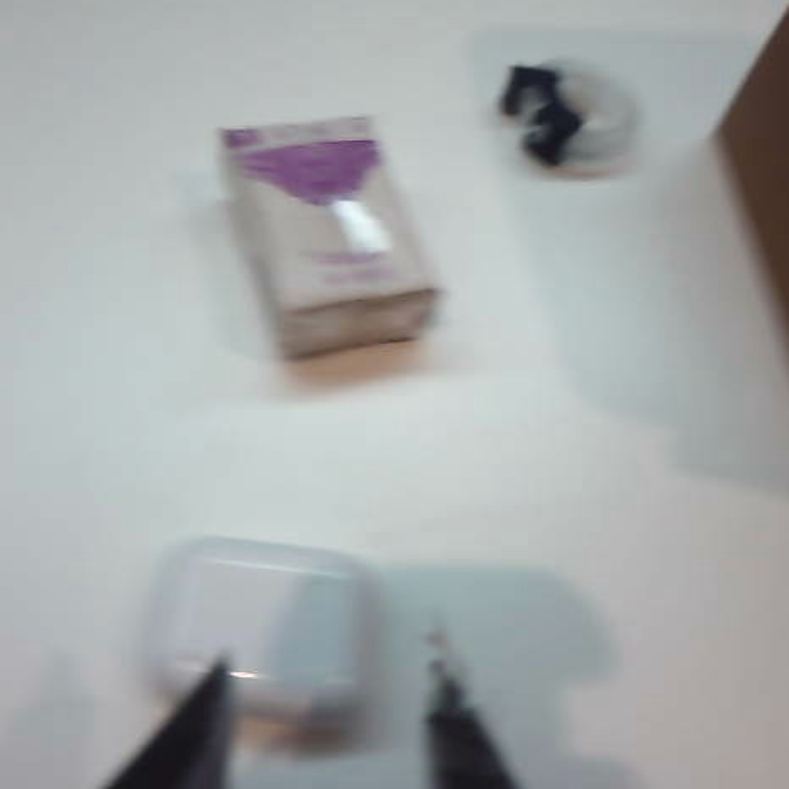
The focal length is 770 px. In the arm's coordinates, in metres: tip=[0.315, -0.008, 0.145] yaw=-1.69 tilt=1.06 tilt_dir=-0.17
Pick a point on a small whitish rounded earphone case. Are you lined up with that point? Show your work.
Small whitish rounded earphone case: pixel (261, 623)
Spot straight below the gripper: (319, 779)
Error right in the image ≈ -0.018 m
Error up in the image ≈ 0.032 m
Image right, in the arm's axes = (cos(yaw), sin(yaw)) = (cos(-1.69), sin(-1.69)) = (-0.119, -0.993)
Image up, in the arm's axes = (-sin(yaw), cos(yaw)) = (0.993, -0.119)
Move = error right × image right + error up × image up = -0.018 × (-0.119, -0.993) + 0.032 × (0.993, -0.119) = (0.034, 0.014) m
New position = tip + move = (0.315, -0.008) + (0.034, 0.014) = (0.349, 0.006) m
Distance to move = √(0.034² + 0.014²) = 0.037 m
Lined up (within 0.02 m)? 0.037 ≥ 0.02, so no
